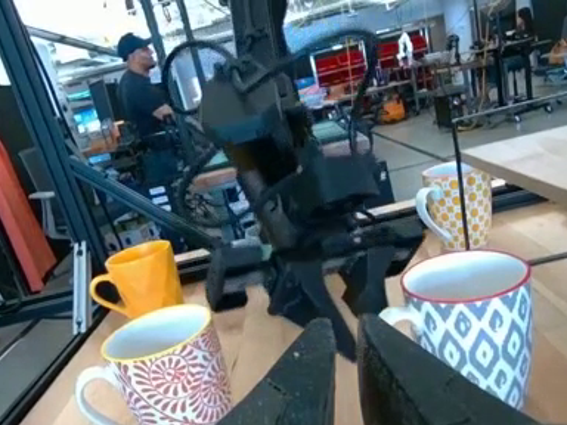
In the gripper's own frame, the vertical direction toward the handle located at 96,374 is down.
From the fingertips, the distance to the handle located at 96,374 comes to 28.4 cm.
